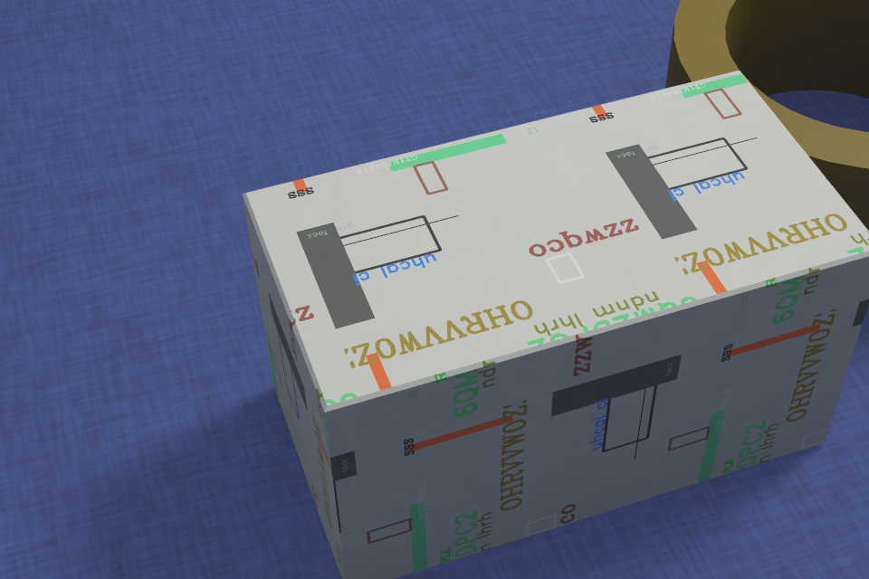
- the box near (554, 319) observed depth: 28.3 centimetres
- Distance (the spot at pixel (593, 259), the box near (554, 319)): 1.9 centimetres
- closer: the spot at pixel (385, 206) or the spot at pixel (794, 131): the spot at pixel (385, 206)
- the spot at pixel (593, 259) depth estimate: 29.5 centimetres
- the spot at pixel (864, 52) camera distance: 42.6 centimetres
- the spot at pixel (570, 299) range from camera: 28.7 centimetres
